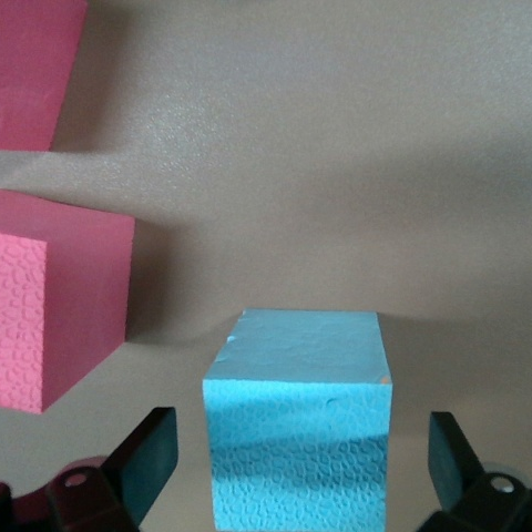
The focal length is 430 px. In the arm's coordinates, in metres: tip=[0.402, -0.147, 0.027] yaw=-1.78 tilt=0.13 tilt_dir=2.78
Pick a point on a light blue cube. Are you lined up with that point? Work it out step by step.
Light blue cube: at (300, 416)
Where the gripper would land: (303, 433)
Offset right in the picture ≈ 0.003 m
Offset up in the picture ≈ 0.024 m
Picture right, in the arm's axes = (cos(yaw), sin(yaw)) = (cos(-1.78), sin(-1.78)) = (-0.208, -0.978)
Picture up, in the arm's axes = (-sin(yaw), cos(yaw)) = (0.978, -0.208)
Move = offset right × picture right + offset up × picture up = 0.003 × (-0.208, -0.978) + 0.024 × (0.978, -0.208) = (0.023, -0.008) m
Target = tip + move = (0.402, -0.147) + (0.023, -0.008) = (0.425, -0.155) m
Distance to move = √(0.023² + (-0.008)²) = 0.024 m
Lined up (within 0.02 m)? 0.024 ≥ 0.02, so no
